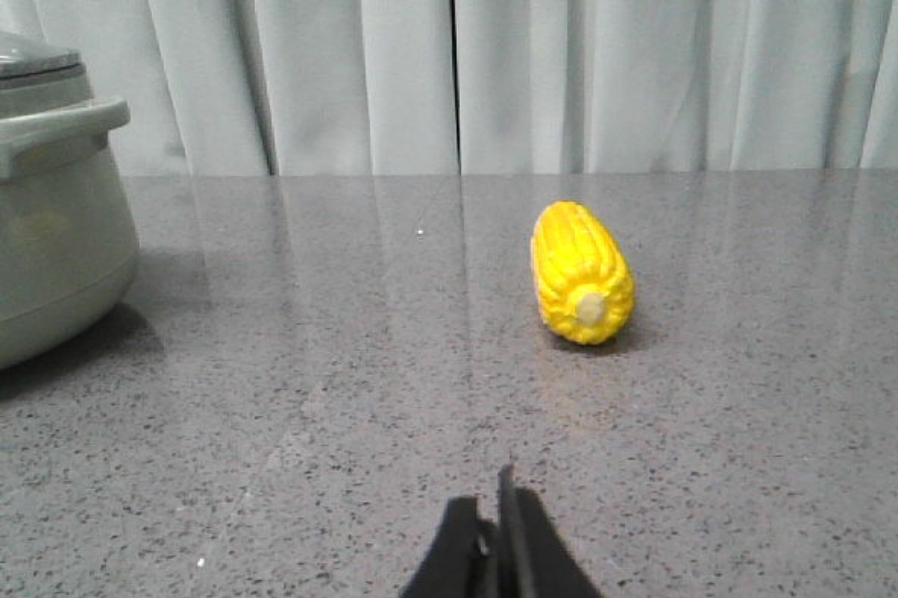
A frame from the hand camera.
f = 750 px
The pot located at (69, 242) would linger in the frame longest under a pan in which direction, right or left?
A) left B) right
A)
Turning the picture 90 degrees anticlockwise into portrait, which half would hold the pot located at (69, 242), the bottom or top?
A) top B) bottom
B)
